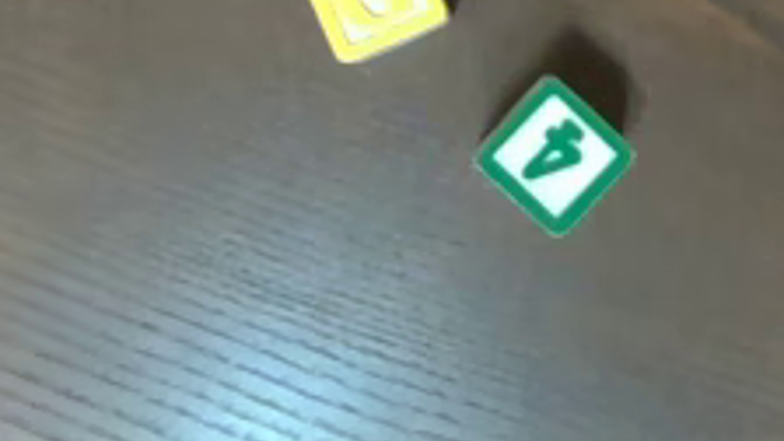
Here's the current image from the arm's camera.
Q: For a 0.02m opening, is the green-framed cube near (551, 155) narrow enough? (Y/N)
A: N
